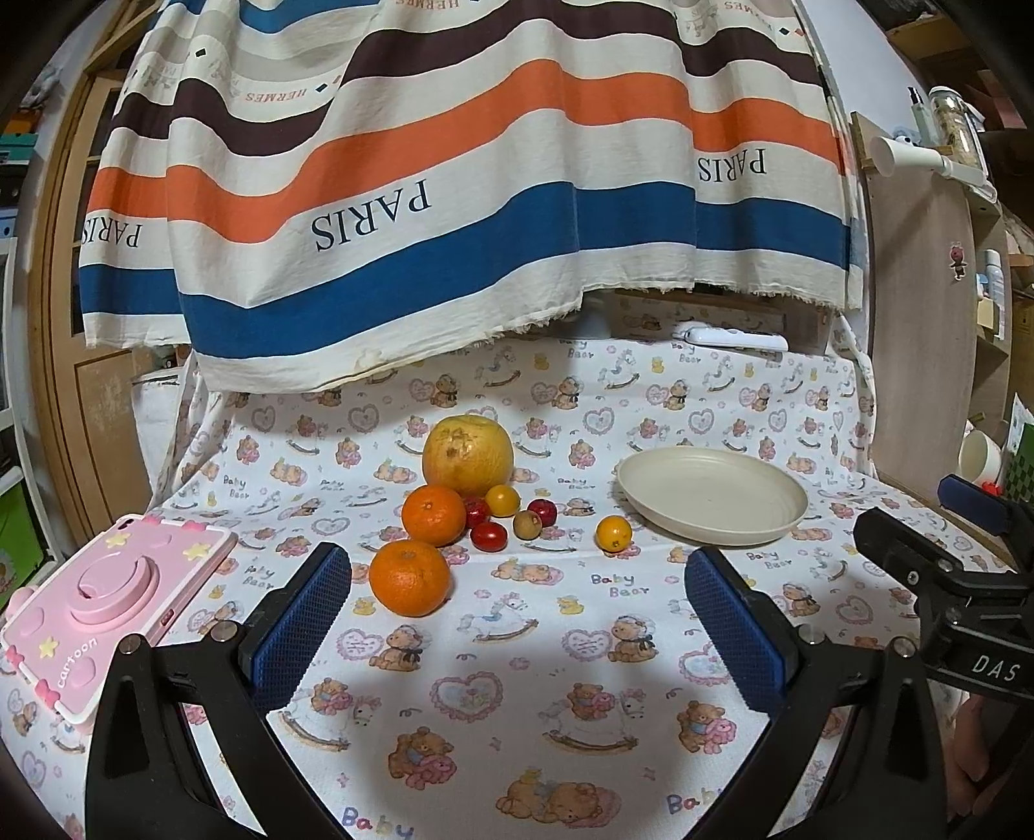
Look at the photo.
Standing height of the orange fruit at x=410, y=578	0.041 metres
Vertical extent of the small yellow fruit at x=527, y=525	0.019 metres
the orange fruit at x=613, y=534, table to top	0.023 metres
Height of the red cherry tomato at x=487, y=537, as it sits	0.018 metres
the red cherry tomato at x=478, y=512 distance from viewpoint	0.319 metres
